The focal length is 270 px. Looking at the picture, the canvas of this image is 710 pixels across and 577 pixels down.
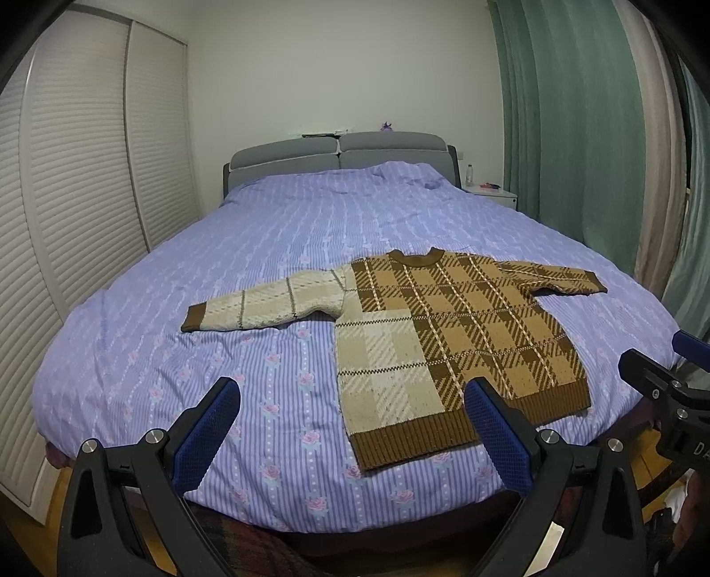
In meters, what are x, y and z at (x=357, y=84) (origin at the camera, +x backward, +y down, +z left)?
(-1.748, -1.806, -0.046)

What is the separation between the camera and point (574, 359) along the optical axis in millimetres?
302

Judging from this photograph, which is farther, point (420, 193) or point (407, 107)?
point (407, 107)

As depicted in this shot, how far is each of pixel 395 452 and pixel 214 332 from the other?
343 mm

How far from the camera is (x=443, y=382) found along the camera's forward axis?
1.032ft

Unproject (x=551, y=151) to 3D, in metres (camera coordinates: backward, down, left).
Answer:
(-1.313, -1.053, -1.396)

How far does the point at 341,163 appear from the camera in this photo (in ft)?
6.044

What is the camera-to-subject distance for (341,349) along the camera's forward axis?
36.4cm

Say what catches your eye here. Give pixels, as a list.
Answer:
- white slatted wardrobe [75,187]

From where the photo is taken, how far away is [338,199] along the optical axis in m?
1.199

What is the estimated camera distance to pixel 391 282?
0.504 meters

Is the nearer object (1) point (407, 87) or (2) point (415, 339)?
(2) point (415, 339)

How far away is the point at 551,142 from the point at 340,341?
203.7 cm

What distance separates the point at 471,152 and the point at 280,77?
1.798m

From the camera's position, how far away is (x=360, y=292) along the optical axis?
472 millimetres

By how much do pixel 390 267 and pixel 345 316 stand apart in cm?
18.4

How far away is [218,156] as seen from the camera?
1966 millimetres

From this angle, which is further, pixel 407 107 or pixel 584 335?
pixel 407 107
